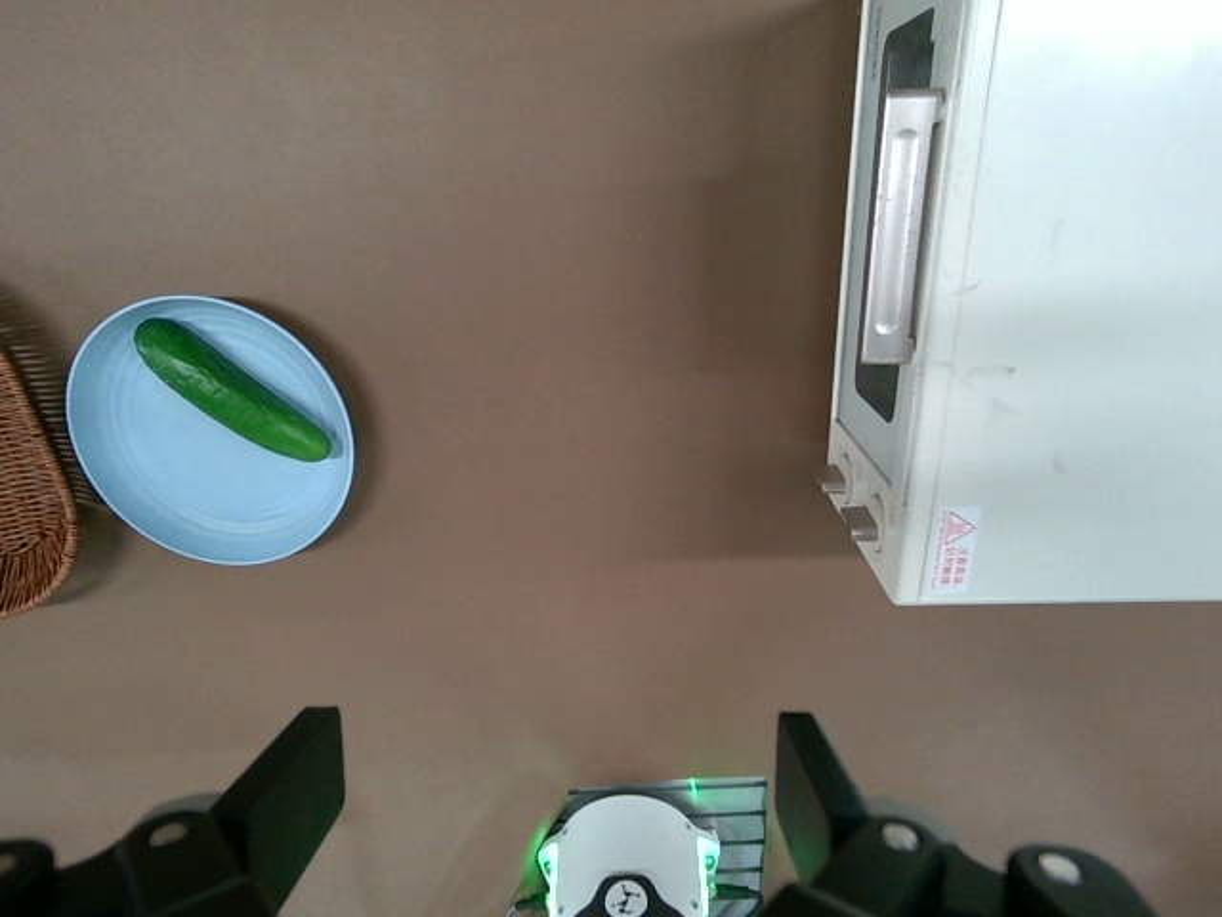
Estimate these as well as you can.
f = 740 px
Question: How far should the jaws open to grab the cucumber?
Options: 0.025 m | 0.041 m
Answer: 0.041 m

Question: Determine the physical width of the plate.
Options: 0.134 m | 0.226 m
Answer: 0.226 m

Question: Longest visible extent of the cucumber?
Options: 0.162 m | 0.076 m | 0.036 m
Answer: 0.162 m

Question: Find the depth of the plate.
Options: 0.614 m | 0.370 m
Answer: 0.614 m

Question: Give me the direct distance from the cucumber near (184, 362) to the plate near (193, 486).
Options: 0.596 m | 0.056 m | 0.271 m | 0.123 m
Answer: 0.123 m

